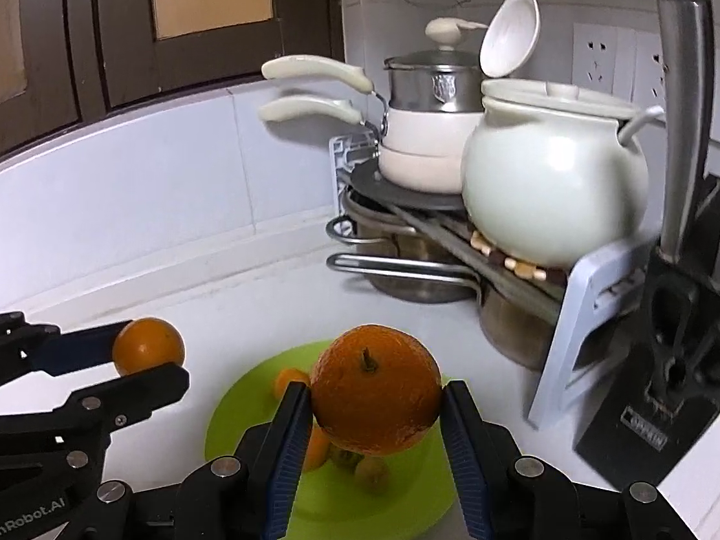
With focus locked on the larger orange @ <375, 386>, does the black knife block @ <698, 339> sit in front of the focus or behind the focus? behind the focus
Turn the picture a quarter turn counterclockwise: would the black knife block @ <698, 339> be above or below the larger orange @ <375, 386>? above
If the black knife block @ <698, 339> and the larger orange @ <375, 386> were lined up directly in front of the lens without changing how far each is from it, which would stay fully visible, the larger orange @ <375, 386> or the black knife block @ <698, 339>? the larger orange
Moving the center of a region of interest from the black knife block @ <698, 339> over to the larger orange @ <375, 386>, is the horizontal move to the left or right? left
